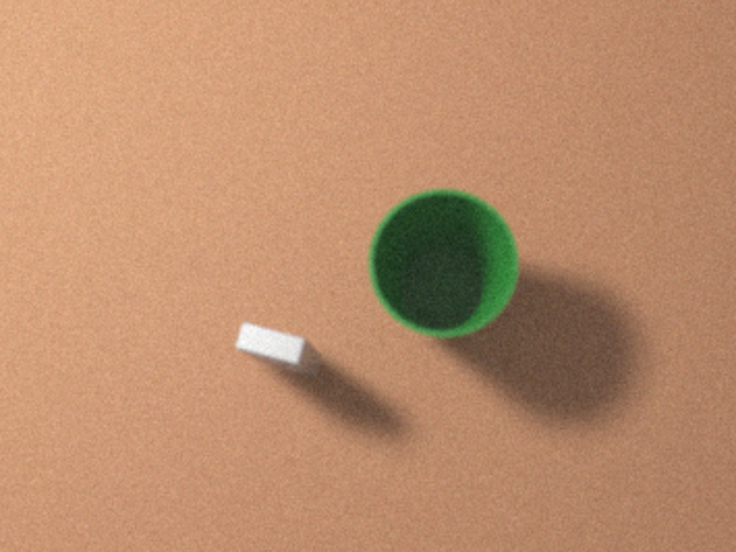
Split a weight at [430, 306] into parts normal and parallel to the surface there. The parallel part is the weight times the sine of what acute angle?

0 degrees.

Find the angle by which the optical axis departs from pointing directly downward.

10 degrees.

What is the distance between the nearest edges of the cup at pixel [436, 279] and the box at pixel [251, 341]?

4.6 cm.

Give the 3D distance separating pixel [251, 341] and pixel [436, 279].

14.1 cm.

